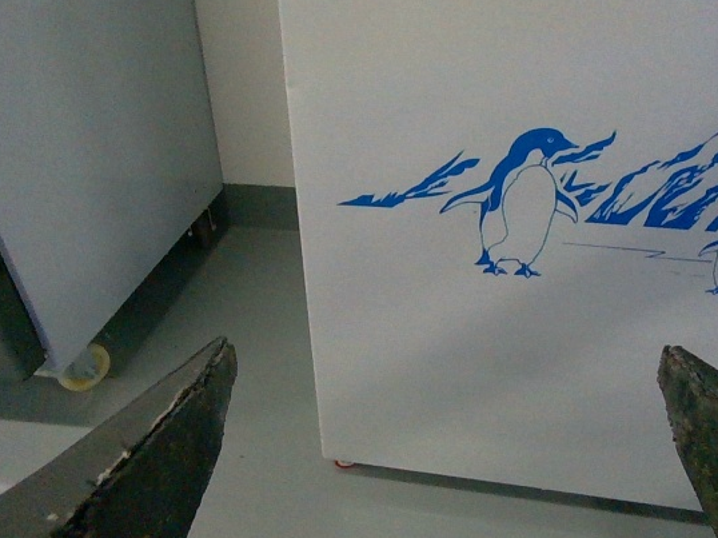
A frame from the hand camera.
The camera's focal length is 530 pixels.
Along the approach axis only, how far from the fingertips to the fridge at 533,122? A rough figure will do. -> 29 cm more.
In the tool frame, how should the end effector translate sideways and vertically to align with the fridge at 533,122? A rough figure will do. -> Shift 8 cm right and 4 cm down.
